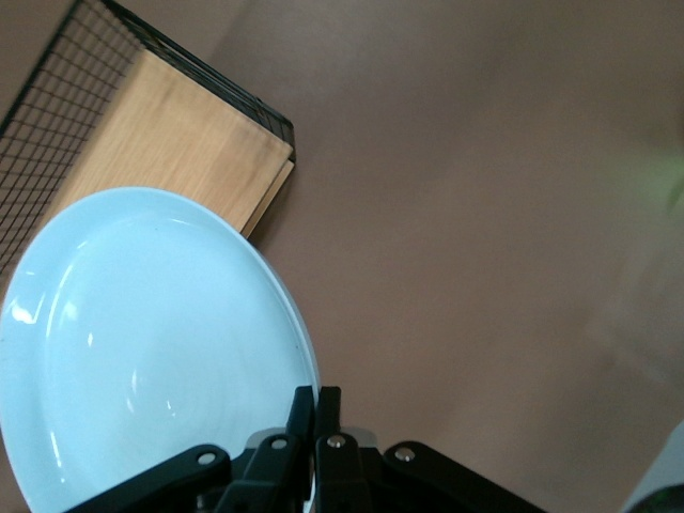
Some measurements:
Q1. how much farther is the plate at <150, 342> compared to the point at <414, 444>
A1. 7.1 cm

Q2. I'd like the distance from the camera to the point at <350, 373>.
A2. 59.0 cm

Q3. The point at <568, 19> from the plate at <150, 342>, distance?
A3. 63.5 cm

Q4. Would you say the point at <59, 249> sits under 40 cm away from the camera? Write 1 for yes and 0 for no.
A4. 1

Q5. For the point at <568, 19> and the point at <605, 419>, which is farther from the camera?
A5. The point at <605, 419>

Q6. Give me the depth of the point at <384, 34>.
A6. 52.3 cm

